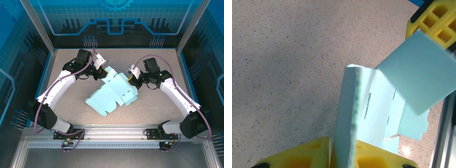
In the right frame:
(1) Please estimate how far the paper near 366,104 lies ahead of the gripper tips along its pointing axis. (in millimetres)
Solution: 38 mm.
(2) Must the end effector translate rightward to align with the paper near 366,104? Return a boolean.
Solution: True
